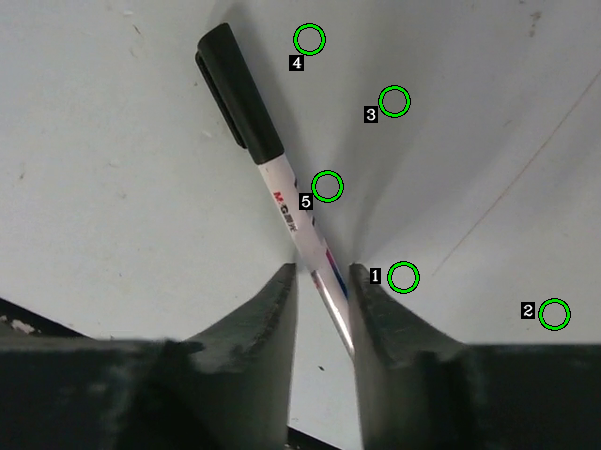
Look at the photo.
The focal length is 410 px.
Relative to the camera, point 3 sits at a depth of 13.4 cm.
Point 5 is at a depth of 14.3 cm.
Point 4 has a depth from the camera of 12.8 cm.
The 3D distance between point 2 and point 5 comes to 11.1 cm.
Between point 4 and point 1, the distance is 9.2 cm.
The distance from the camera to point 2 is 16.2 cm.
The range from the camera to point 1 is 15.5 cm.
